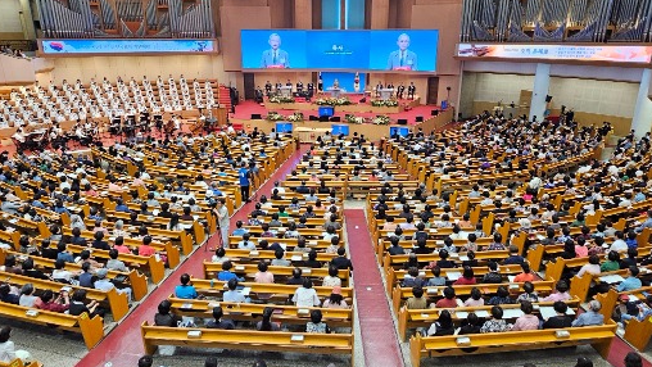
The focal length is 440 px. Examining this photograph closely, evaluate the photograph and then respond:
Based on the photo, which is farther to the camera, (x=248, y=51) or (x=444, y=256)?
(x=248, y=51)

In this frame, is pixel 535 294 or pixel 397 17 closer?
pixel 535 294

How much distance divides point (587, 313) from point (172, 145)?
58.3 ft

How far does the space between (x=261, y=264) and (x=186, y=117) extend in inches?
892

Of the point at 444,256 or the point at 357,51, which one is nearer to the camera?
the point at 444,256

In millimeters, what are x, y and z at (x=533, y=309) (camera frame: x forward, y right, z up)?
(7596, 3548, -2158)

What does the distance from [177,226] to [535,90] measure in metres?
23.2

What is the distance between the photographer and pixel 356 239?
1284 centimetres

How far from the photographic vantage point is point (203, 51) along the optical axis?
3212cm

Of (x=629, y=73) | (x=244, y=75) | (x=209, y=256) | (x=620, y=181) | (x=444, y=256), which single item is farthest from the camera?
(x=244, y=75)

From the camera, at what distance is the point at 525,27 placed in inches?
1042

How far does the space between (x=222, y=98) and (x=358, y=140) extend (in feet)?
49.9

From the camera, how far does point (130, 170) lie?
17.6 metres

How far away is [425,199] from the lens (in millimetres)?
13976

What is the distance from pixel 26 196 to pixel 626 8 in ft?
89.1

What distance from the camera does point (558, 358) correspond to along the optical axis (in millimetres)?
7763

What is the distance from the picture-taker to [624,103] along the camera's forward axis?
25.3 metres

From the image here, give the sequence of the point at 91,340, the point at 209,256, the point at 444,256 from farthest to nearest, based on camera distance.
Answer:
1. the point at 209,256
2. the point at 444,256
3. the point at 91,340

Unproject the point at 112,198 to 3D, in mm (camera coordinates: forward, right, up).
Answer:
(14124, -6749, -456)

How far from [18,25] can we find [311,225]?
28.7 m

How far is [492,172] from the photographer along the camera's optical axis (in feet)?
55.2

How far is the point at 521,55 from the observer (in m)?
25.7

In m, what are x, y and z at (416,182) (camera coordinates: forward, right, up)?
(15.82, 3.24, 0.03)
